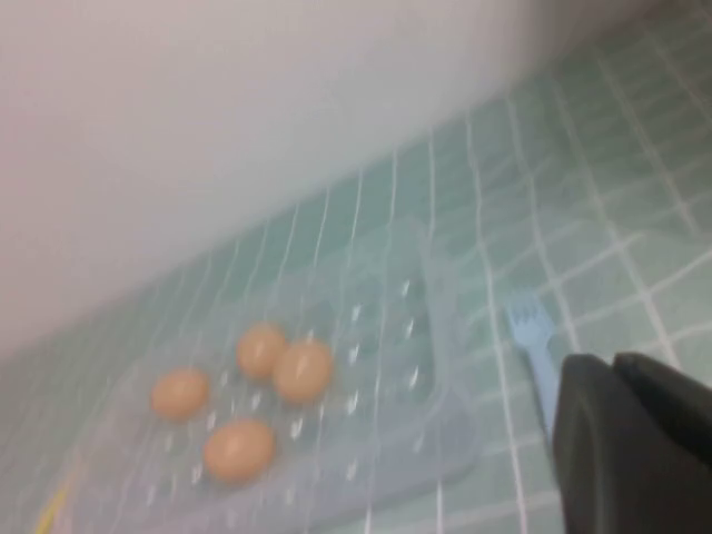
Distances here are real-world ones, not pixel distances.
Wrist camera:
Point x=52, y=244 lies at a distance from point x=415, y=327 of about 62.1 cm.
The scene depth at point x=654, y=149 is 48.9 cm.
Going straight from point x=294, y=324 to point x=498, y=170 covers 22.9 cm.
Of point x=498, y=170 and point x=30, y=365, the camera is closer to point x=498, y=170.
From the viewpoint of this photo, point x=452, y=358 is 37.3 cm away.
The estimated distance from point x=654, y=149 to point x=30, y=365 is 92.2 cm.
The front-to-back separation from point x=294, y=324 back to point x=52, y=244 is 32.4 cm.
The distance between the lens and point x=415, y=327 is 49.3 cm.
